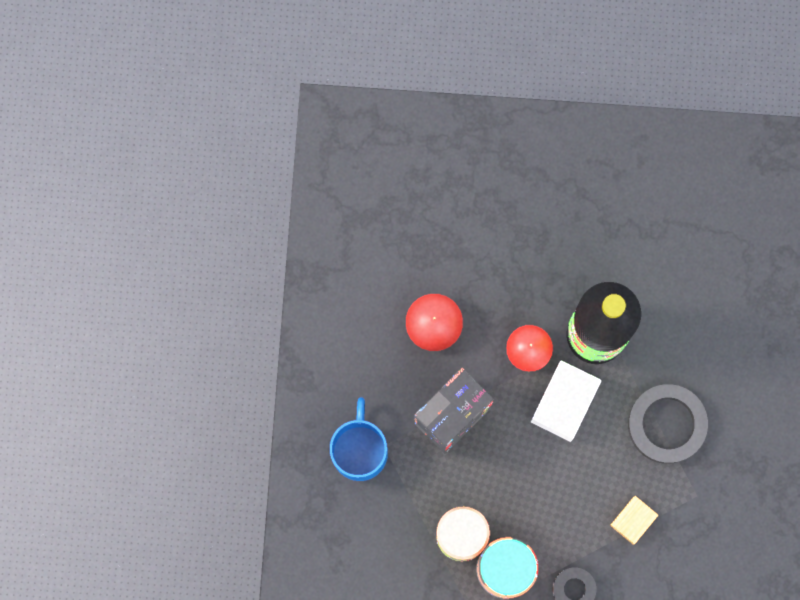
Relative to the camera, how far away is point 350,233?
334.0 cm

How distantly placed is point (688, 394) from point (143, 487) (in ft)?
3.542

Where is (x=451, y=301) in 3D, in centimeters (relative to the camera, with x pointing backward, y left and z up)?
(-326.8, -7.5, -0.2)

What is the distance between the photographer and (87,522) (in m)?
3.887

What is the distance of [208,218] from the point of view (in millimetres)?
3960

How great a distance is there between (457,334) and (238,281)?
0.778m

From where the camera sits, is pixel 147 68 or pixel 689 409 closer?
pixel 689 409

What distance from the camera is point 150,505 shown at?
3890 mm

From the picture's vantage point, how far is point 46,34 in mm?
4010

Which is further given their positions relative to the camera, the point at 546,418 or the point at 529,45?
the point at 529,45

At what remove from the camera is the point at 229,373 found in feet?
12.865

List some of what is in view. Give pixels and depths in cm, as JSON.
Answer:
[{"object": "can", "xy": [462, 533], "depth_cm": 316.6}, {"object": "mug", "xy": [359, 448], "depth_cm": 329.1}]

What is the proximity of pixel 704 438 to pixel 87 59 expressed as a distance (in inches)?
54.81

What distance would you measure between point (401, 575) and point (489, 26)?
116.5 cm

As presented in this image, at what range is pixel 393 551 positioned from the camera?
10.738 ft

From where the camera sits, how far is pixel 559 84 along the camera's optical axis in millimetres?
3989

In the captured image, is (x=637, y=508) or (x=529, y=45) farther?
(x=529, y=45)

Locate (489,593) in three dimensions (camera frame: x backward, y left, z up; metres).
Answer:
(-3.256, -0.130, -0.426)
